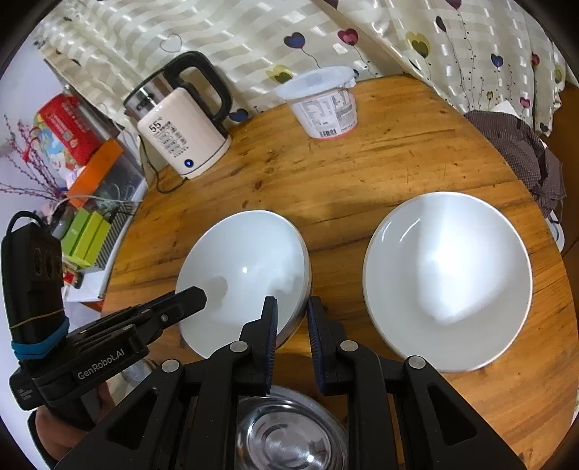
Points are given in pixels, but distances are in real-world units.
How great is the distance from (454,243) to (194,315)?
7.85 inches

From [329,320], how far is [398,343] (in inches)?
1.61

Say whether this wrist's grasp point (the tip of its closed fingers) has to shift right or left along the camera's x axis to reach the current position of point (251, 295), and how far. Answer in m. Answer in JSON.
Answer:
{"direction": "left", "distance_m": 0.030}

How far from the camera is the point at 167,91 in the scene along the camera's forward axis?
0.300 m

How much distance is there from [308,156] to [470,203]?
0.769 feet

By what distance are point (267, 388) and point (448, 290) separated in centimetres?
13.9

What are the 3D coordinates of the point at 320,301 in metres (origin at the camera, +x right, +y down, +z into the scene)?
(0.016, 0.029, 0.113)

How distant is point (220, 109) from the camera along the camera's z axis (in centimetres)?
37.5

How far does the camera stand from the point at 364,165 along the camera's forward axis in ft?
0.809

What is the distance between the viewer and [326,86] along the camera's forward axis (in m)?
0.221

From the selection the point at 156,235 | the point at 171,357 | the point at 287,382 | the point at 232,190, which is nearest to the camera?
the point at 287,382

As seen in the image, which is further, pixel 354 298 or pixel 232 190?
pixel 232 190

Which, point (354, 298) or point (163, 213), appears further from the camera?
point (163, 213)

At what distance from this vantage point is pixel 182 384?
0.194ft

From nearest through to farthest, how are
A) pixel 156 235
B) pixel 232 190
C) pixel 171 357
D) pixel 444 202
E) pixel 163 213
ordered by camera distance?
pixel 444 202, pixel 171 357, pixel 232 190, pixel 156 235, pixel 163 213

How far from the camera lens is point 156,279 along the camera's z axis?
31.0 centimetres

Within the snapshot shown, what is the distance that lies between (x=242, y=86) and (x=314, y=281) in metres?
0.462

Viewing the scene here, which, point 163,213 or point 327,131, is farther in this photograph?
point 163,213

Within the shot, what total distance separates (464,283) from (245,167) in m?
0.345

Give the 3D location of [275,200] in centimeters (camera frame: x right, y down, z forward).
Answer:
(-1.7, -5.6, 27.8)

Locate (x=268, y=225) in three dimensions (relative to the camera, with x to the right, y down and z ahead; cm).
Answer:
(-1.4, -1.4, 15.7)

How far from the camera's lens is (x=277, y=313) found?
10.7 cm

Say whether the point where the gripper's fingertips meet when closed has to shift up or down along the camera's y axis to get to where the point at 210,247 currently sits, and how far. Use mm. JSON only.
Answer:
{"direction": "up", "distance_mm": 35}

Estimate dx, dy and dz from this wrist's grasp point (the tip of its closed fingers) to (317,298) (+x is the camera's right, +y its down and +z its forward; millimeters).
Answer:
(14, -8, -13)

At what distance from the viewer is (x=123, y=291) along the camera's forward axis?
1.132 ft

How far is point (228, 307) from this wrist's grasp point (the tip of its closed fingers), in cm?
6.2

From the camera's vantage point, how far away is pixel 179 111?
322mm
